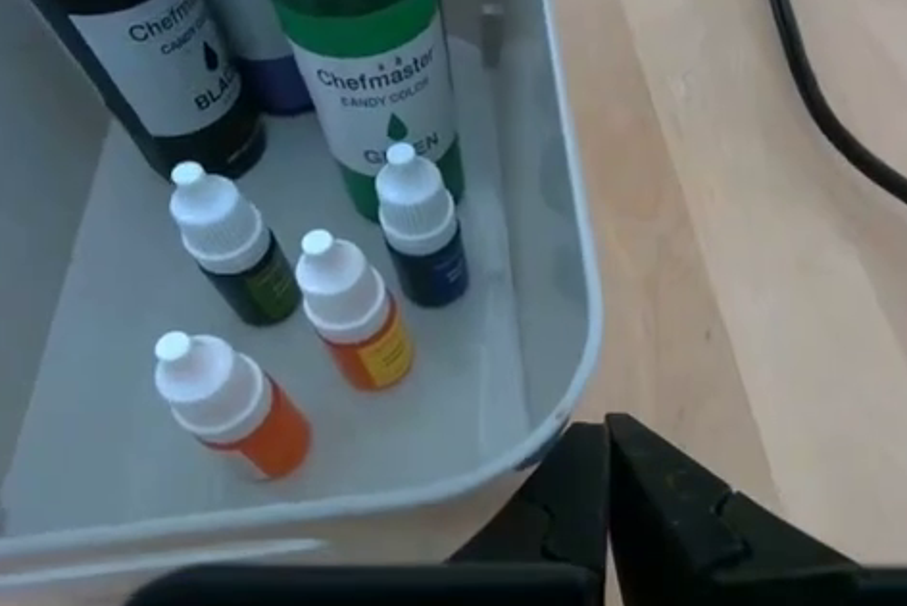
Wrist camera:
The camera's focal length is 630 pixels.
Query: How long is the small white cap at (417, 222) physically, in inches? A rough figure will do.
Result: 1 inch
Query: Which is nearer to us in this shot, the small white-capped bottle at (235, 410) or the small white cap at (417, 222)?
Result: The small white-capped bottle
